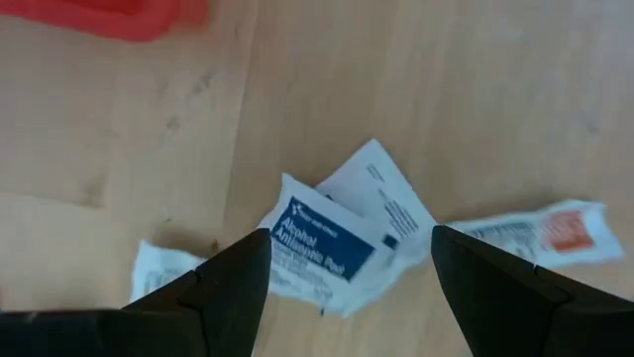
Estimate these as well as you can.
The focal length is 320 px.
Input: Which sideways nudge to the small packet at column 333, row 252 is the risky one with the white packet at column 560, row 236 nearby, right or left from the camera's view?
[A] left
[B] right
Output: [B]
Input: Sharing only one half of the picture, left or right, which half would mostly show the white packet at column 560, row 236?
[A] left
[B] right
Output: [B]
Input: A crop window starts centred on the image; to bring it closer to the red tray at column 133, row 20, should it slide left or right?
[A] right
[B] left
Output: [B]
